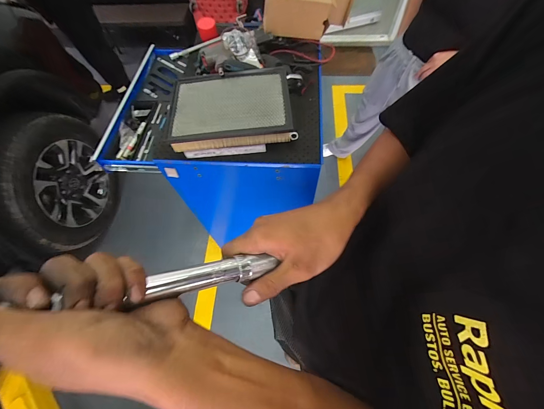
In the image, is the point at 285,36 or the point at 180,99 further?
the point at 285,36

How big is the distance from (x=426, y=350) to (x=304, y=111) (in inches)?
26.65

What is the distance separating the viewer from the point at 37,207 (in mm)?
1213

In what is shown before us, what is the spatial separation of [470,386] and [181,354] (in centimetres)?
20.6

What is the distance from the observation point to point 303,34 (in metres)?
0.885

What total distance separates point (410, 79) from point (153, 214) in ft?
5.781

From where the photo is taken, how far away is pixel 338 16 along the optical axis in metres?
0.897

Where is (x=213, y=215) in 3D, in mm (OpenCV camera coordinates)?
(-242, 45, 999)

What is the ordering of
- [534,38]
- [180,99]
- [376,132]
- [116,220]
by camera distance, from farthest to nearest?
[116,220] → [376,132] → [180,99] → [534,38]

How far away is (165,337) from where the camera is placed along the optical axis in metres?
0.175

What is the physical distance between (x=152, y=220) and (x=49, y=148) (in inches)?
28.89

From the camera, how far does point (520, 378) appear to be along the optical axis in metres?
0.144

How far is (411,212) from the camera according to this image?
0.241 meters

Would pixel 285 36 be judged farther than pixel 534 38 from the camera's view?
Yes

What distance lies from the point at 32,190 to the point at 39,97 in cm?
50.9

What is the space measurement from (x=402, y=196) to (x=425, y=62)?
962 millimetres

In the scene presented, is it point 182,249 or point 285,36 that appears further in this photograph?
point 182,249

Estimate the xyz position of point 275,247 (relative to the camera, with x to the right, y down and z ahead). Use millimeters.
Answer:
(4, 42, 239)

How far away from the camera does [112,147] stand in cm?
80.8

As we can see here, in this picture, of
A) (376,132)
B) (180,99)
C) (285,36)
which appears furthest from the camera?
(376,132)

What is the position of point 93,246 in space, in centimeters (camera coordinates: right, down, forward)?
(-117.9, 27.5, 160.5)

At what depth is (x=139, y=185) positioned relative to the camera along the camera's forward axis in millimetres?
1697

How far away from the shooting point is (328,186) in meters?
2.023
